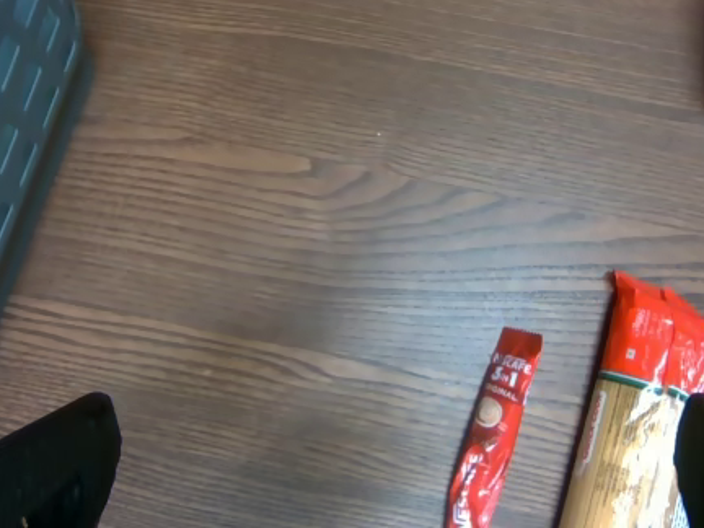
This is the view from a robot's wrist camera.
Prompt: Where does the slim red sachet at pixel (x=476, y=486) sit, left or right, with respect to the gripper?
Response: Right!

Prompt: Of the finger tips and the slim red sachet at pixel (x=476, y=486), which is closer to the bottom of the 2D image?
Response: The slim red sachet at pixel (x=476, y=486) is nearer the bottom of the 2D image than the finger tips.

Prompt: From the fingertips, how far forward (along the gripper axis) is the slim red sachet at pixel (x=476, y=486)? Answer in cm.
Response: 14.0 cm ahead.

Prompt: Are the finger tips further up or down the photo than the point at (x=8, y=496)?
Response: The finger tips are further up in the photo.

